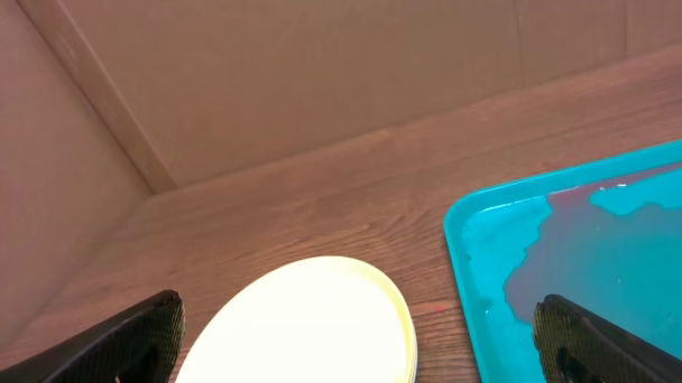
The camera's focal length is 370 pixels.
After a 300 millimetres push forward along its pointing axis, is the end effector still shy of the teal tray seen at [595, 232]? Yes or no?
No
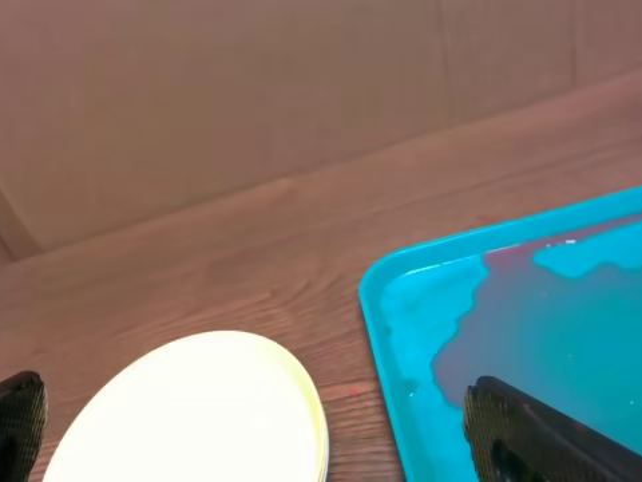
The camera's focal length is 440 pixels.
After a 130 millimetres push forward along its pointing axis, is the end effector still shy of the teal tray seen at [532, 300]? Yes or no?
Yes
